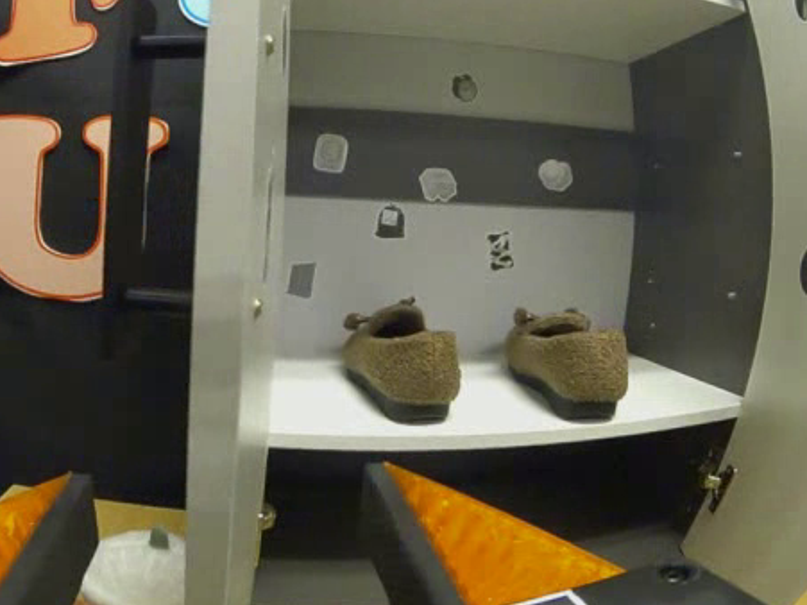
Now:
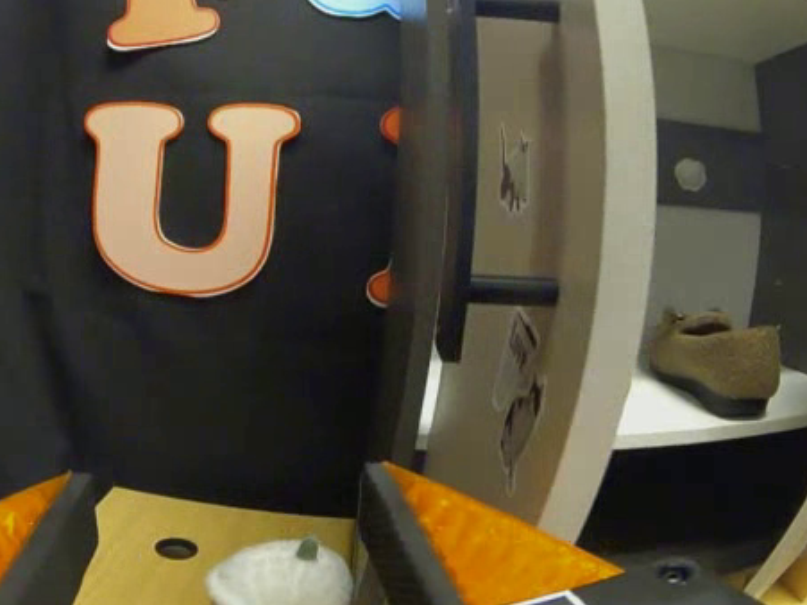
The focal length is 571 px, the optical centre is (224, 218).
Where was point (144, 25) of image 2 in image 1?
[26, 41]
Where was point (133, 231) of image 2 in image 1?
[16, 239]
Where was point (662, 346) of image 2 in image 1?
[516, 347]
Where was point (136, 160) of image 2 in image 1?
[18, 171]
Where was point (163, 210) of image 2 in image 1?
[43, 218]
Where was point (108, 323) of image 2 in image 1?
out of view
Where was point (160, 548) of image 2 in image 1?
hidden
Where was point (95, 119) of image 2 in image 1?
out of view
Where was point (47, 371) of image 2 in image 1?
out of view
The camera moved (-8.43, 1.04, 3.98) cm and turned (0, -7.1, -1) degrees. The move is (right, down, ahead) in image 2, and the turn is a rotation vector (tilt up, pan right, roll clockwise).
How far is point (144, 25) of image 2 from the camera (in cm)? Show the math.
Match in image 1: (26, 41)
Lens distortion: too large to triangulate
Depth ~ 86.1 cm
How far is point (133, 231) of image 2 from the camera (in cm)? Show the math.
Match in image 1: (16, 239)
Lens distortion: too large to triangulate
Depth ~ 86.8 cm
